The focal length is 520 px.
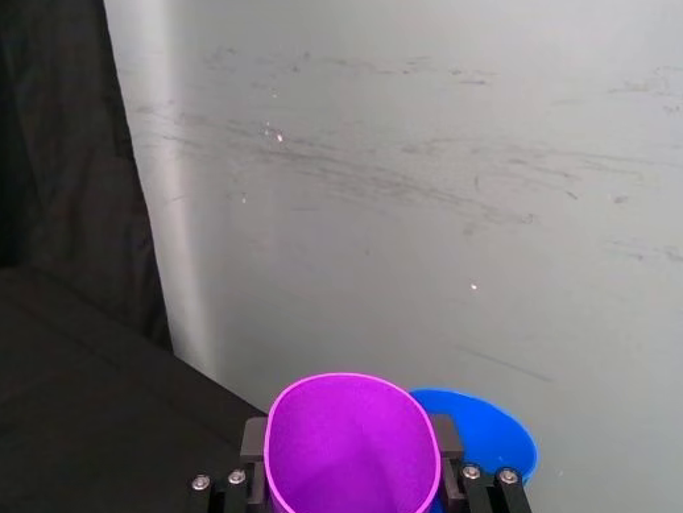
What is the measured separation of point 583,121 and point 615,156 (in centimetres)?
4.4

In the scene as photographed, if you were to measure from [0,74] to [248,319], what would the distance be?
55.1 centimetres

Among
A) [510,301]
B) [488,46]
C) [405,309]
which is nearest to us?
[488,46]

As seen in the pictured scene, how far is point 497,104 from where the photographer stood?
562 mm

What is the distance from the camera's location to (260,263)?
0.886m

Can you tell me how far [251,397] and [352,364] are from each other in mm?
323

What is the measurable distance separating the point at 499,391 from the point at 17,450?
541 millimetres

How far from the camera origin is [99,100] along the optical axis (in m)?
0.809

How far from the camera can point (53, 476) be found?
1.320 ft

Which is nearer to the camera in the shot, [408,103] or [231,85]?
[408,103]

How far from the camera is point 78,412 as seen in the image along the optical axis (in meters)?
0.474

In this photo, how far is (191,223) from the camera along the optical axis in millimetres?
975

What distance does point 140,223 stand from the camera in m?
0.900

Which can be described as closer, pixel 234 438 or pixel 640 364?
pixel 234 438

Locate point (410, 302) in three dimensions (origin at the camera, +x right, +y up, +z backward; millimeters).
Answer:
(93, -63, -715)

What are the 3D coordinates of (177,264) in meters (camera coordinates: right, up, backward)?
(-0.334, -0.016, -1.038)

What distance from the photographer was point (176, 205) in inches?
38.80

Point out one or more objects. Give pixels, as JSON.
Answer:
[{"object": "purple cup", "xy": [351, 458]}, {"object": "blue cup", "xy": [489, 434]}]
